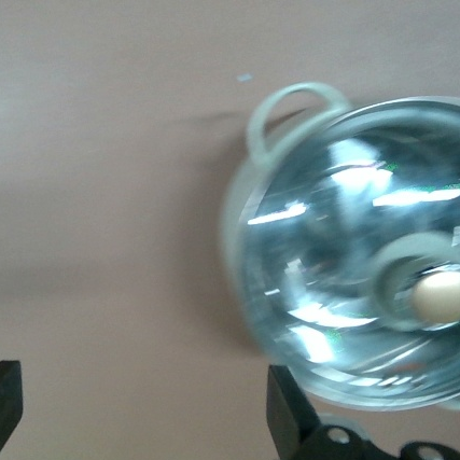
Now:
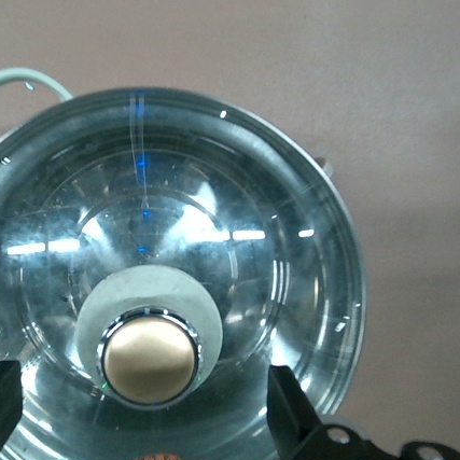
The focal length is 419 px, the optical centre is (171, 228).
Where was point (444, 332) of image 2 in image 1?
out of view
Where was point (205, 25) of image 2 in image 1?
[400, 14]
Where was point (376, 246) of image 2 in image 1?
out of view
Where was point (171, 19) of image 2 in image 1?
[370, 11]
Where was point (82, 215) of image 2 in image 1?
[341, 191]
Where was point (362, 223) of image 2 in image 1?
out of view
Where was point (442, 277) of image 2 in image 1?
out of view
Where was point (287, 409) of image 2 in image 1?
on the gripper
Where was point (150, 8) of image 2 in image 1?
[352, 1]
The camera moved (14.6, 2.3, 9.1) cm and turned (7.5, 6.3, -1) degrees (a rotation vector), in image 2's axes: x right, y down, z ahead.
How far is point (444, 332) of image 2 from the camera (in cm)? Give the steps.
Same point in image 1: out of view, so can't triangulate
Estimated depth: about 38.2 cm
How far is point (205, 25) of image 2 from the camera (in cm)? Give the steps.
Same point in image 1: (400, 14)
Lens distortion: small
Without the rotation = (400, 14) rotated by (-7.5, -6.3, 1) degrees = (336, 91)
Parallax in x = 336 - 205 = 131 px
Pixels from centre = 336 - 171 = 165 px
Depth = (focal length * move right - pixels from centre * move ahead) / parallax = (419 * 14.6 - 165 * 9.1) / 131 = (6117.4 - 1501.5) / 131 = 4615.9 / 131 = 35.2 cm
